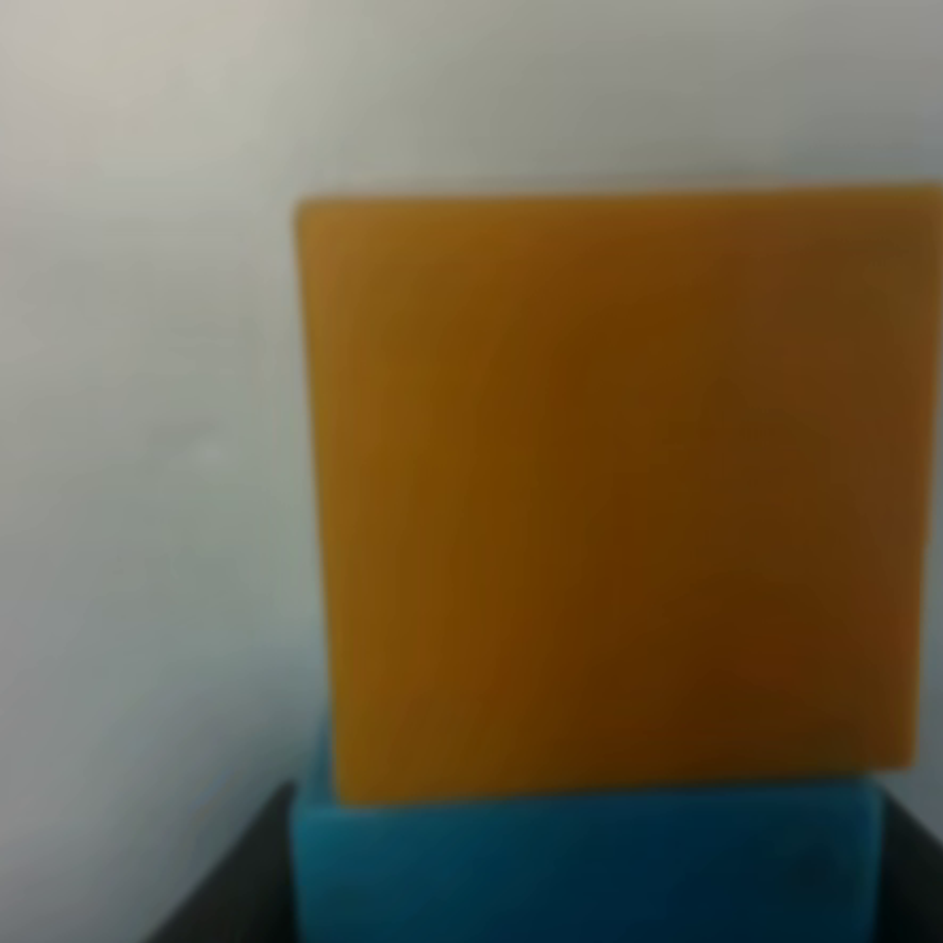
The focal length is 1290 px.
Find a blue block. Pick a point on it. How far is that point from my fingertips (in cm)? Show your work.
Where the fingertips would meet: pixel (542, 835), depth ≈ 12.0 cm
Blue block: pixel (586, 890), depth ≈ 9.2 cm
Ahead = object depth − fingertip depth = 9.2 − 12.0 = -2.8 cm
Right of the fingertips ≈ 0.3 cm
Down from the fingertips ≈ -0.3 cm
Total distance = √(ahead² + right² + down²) = √((-2.8)² + 0.3² + (-0.3)²) = 2.8 cm
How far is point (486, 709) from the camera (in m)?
0.08
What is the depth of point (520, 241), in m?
0.08
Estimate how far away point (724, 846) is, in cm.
9.1
